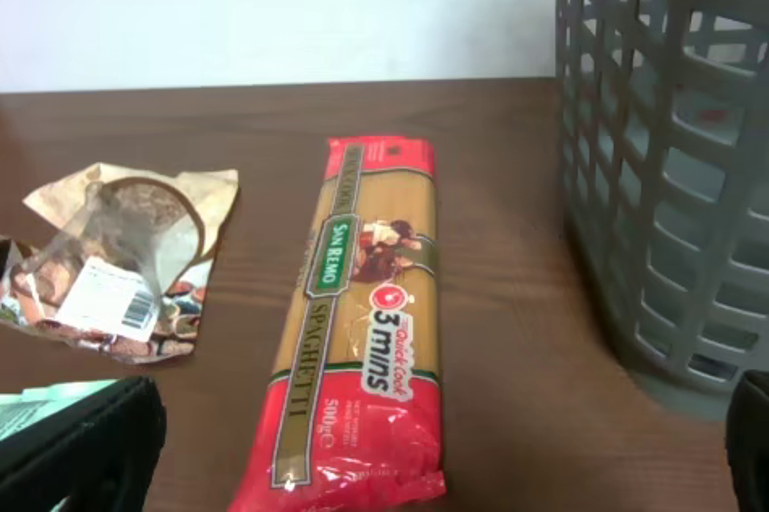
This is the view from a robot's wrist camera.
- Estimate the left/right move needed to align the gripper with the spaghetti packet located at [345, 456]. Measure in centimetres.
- left 2.8 cm
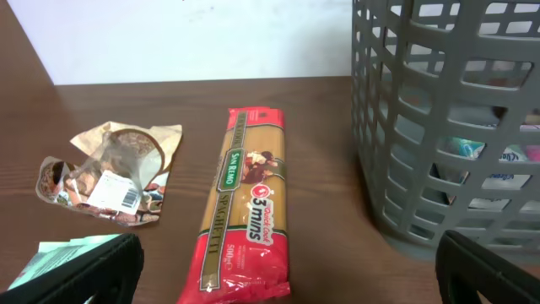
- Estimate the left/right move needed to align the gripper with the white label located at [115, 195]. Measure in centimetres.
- left 17.6 cm
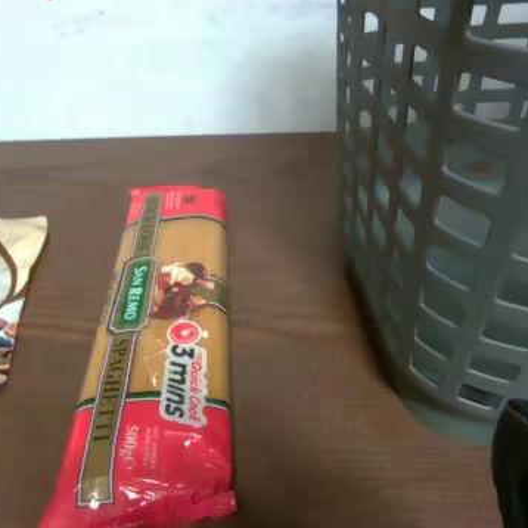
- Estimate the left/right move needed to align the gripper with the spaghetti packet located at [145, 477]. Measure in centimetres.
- left 2.8 cm
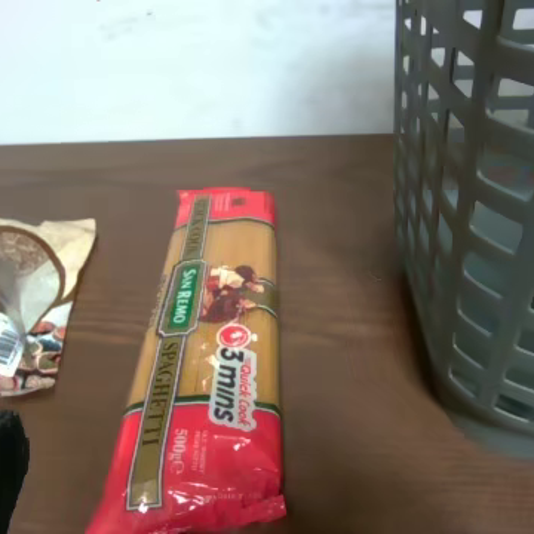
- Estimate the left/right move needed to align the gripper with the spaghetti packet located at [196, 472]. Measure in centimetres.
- left 2.7 cm
